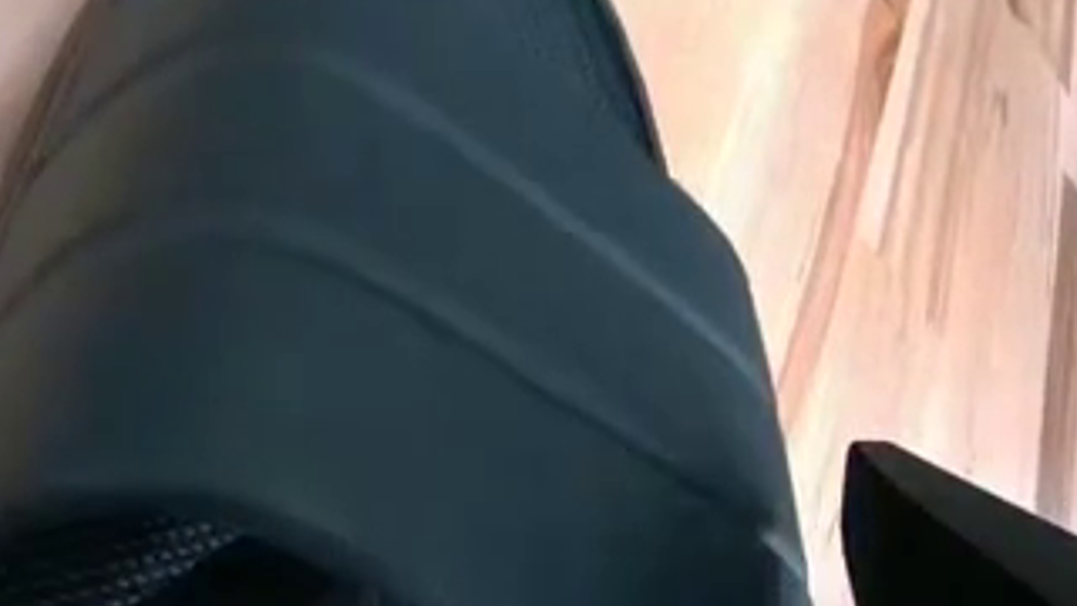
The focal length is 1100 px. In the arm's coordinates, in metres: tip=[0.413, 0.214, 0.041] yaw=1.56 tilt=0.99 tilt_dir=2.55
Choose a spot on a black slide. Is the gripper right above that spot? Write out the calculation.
Black slide: pixel (334, 563)
Where the gripper would land: (648, 490)
Offset right in the picture ~ -0.040 m
Offset up in the picture ~ -0.013 m
Picture right, in the arm's axes = (cos(yaw), sin(yaw)) = (cos(1.56), sin(1.56)) = (0.011, 1.000)
Picture up, in the arm's axes = (-sin(yaw), cos(yaw)) = (-1.000, 0.011)
Move = offset right * picture right + offset up * picture up = -0.040 * (0.011, 1.000) + (-0.013) * (-1.000, 0.011) = (0.013, -0.040) m
Target = tip + move = (0.413, 0.214) + (0.013, -0.040) = (0.426, 0.174) m
Distance to move = sqrt(0.013**2 + (-0.040)**2) = 0.042 m
Lined up (within 0.02 m)? 0.042 >= 0.02, so no
